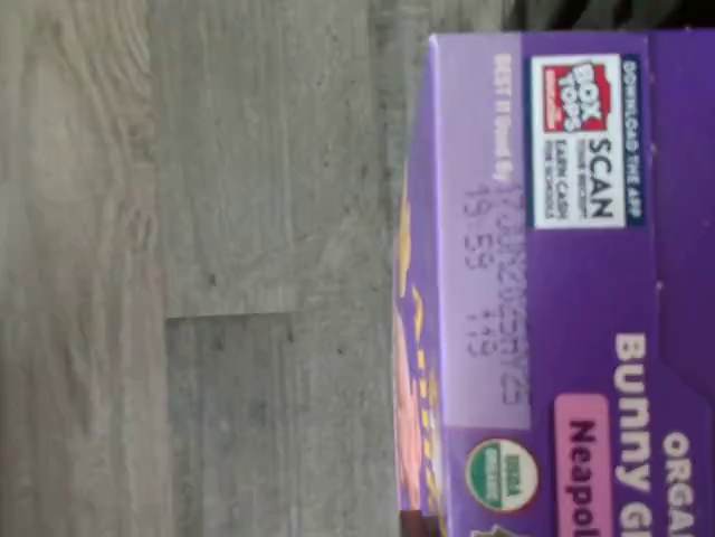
Would you say the spot at (31, 302) lies more than 20cm from where the camera is? True or false?
Answer: true
Guess how far the spot at (75, 235) is from the lens. Tell me briefly.
Answer: It's roughly 43.4cm from the lens.
depth of the spot at (293, 403)
Tell me briefly.
Answer: Estimated at 42.7cm.
